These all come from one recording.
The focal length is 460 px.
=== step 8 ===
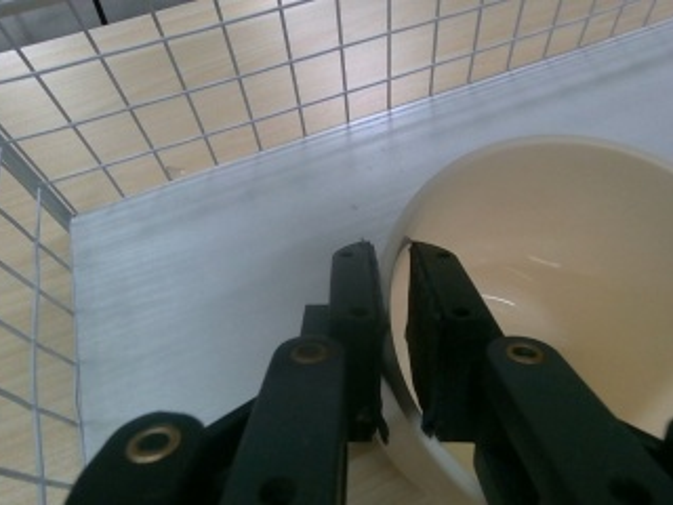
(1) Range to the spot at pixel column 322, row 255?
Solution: 20.7 centimeters
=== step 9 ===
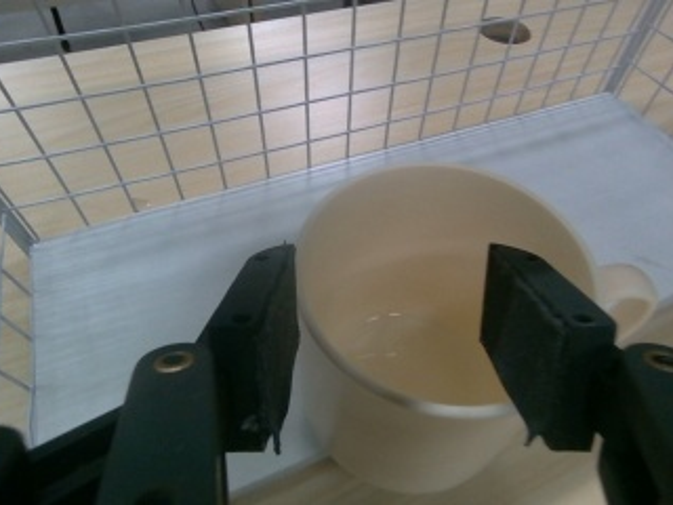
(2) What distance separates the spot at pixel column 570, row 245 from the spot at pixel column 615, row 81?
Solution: 27.1 centimeters
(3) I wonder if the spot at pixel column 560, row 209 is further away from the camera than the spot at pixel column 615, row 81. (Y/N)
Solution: N
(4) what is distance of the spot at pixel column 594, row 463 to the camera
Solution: 19.2 centimeters
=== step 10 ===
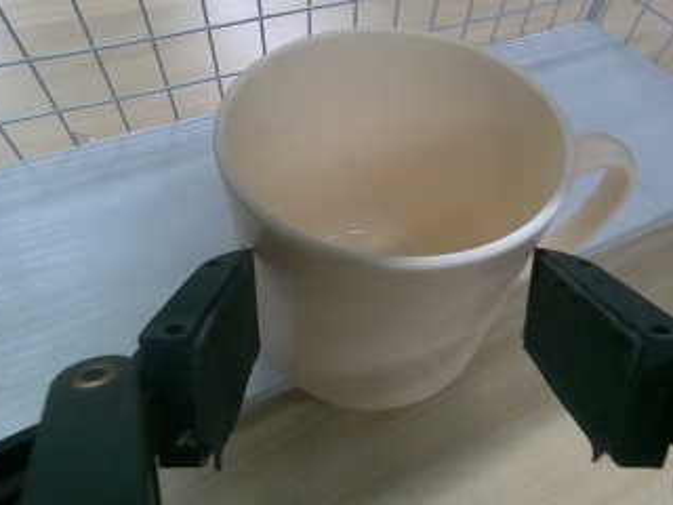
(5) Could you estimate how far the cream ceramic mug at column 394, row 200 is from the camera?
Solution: 18.8 centimeters
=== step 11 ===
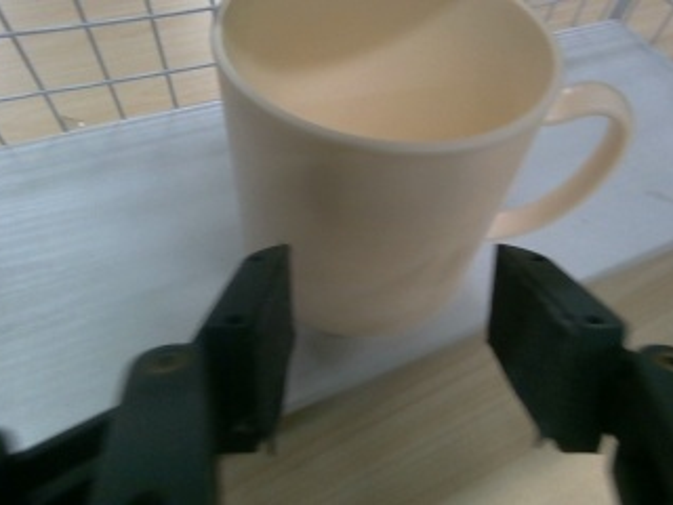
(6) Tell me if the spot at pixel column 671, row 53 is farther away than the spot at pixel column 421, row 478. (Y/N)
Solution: Y
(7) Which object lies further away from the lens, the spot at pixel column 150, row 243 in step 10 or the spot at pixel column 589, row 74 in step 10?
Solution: The spot at pixel column 589, row 74 in step 10
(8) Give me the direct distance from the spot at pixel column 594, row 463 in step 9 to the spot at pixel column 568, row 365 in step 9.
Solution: 16.0 centimeters
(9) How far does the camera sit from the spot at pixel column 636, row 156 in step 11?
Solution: 22.8 centimeters
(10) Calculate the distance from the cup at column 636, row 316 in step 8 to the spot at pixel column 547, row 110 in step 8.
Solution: 13.7 centimeters
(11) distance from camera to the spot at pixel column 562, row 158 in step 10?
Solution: 9.6 centimeters
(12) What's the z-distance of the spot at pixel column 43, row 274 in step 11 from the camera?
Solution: 16.9 centimeters
